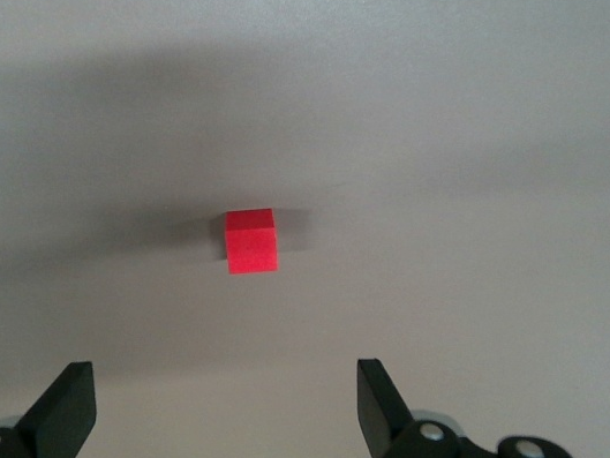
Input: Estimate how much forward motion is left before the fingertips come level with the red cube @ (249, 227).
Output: About 15.2 cm.
